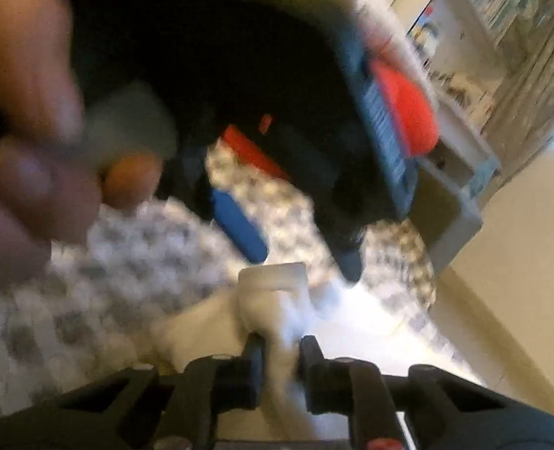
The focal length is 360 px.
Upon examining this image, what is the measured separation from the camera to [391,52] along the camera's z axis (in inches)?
20.86

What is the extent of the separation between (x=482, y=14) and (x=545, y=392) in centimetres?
203.0

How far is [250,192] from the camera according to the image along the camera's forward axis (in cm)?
41.6

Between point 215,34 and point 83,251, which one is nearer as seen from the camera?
point 215,34

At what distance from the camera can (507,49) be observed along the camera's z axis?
1.548m

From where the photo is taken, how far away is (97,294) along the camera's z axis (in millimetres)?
184

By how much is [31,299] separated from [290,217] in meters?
0.293

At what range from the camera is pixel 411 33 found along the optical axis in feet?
3.965

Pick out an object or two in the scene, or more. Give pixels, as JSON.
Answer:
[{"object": "cream-white garment", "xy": [273, 301]}]

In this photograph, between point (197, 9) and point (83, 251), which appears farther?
point (83, 251)

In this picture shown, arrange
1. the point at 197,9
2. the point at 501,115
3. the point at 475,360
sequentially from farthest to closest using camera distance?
the point at 501,115 > the point at 475,360 > the point at 197,9

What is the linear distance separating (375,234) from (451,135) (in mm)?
988

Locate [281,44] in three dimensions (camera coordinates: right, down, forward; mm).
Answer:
(1, -40, 73)

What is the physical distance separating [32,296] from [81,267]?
41 mm

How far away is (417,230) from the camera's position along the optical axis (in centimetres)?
63.8

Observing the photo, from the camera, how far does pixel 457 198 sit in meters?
0.597

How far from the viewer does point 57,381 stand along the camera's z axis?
0.424 ft

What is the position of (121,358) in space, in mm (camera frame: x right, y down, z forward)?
(-78, 65, 159)
